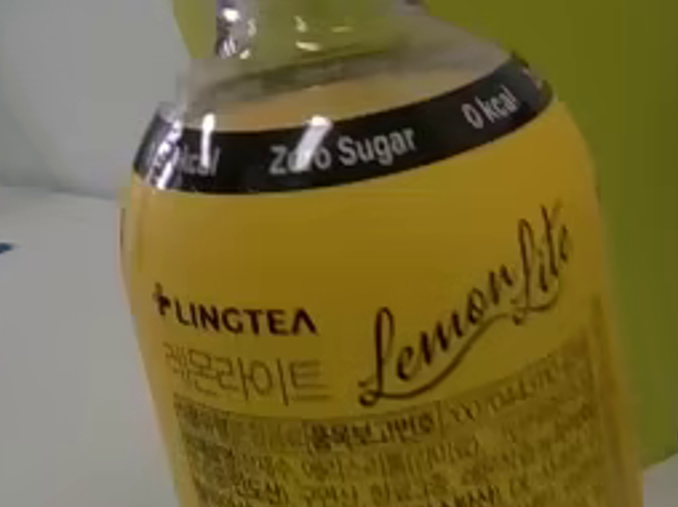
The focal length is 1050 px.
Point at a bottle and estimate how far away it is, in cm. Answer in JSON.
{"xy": [369, 305], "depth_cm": 11.1}
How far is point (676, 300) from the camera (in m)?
0.312
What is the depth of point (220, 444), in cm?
12.2
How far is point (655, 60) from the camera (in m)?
0.285
